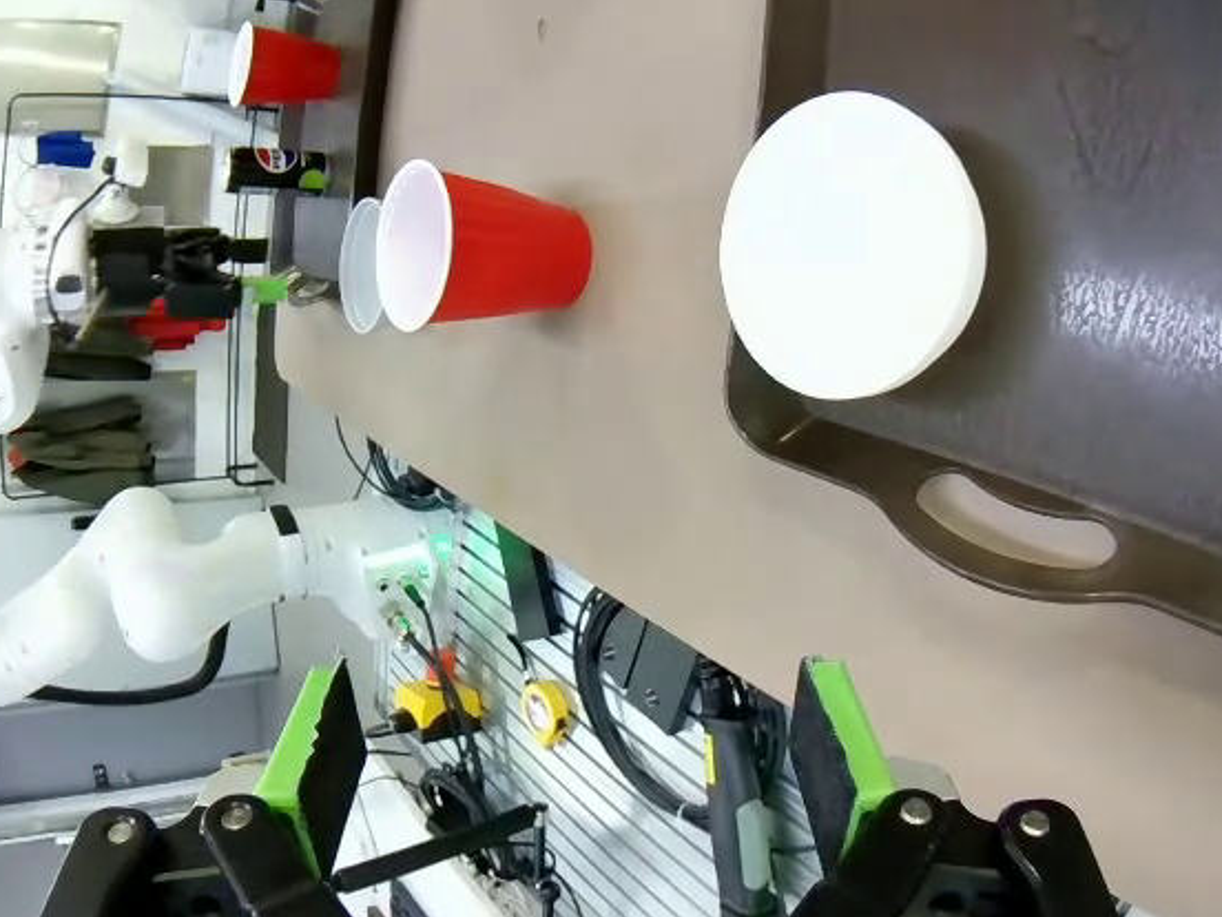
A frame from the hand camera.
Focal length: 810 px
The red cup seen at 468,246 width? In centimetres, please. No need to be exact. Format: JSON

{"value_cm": 8}

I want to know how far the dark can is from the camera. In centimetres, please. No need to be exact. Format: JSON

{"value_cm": 78}

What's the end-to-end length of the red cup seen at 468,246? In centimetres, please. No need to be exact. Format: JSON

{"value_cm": 13}

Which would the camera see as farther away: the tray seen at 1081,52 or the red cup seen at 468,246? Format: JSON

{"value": "red cup"}

